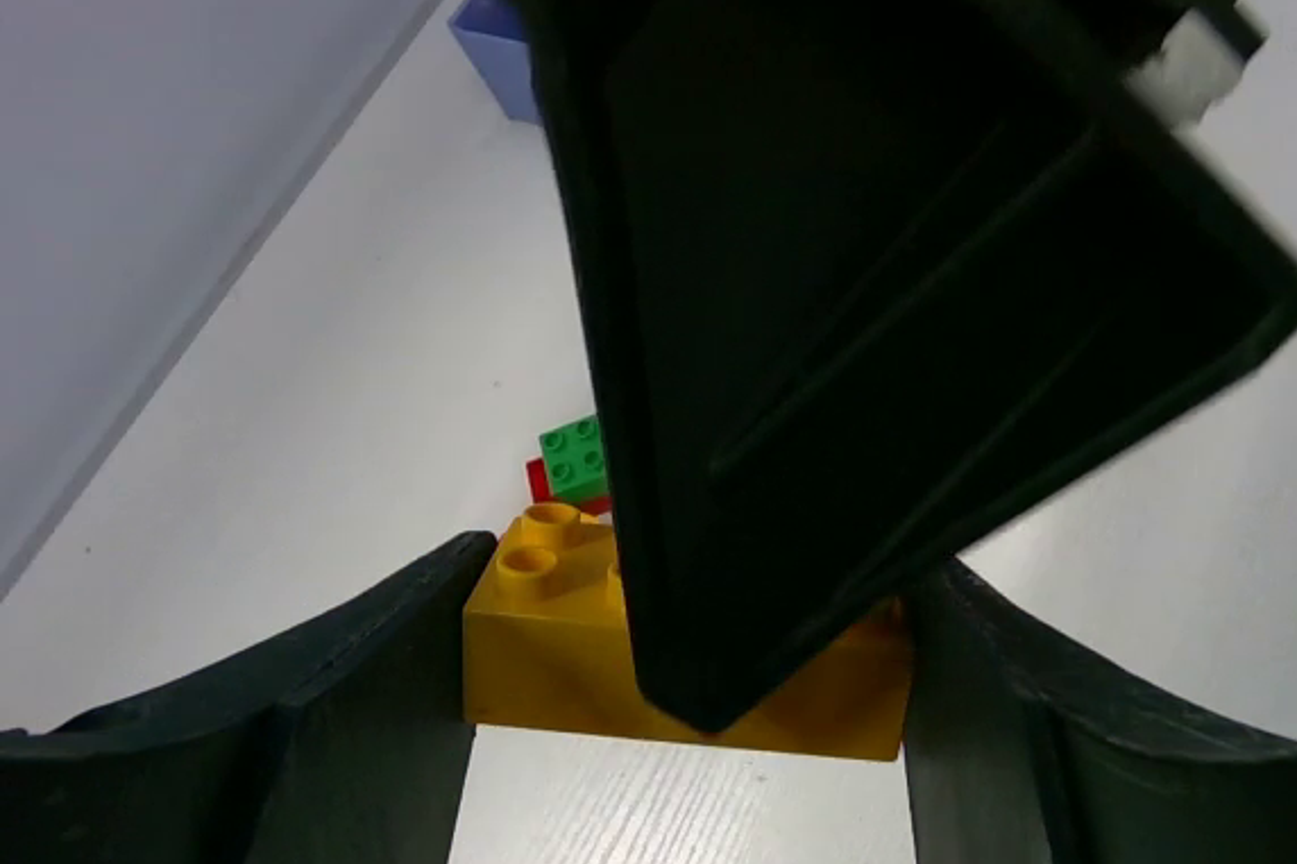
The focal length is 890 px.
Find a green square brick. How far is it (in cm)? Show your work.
Position in the image: (572, 452)
Edges: (566, 425), (584, 499)
Size in the image = sqrt((584 - 566)^2 + (499 - 425)^2) = 76 px
True size ≈ 3.5 cm
Depth = focal length * true size / size in the image = 890 * 3.5 / 76 = 41.0 cm
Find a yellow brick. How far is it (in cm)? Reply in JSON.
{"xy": [547, 636], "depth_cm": 12.0}
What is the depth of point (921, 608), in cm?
11.7
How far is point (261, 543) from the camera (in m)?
0.469
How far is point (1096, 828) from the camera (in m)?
0.063
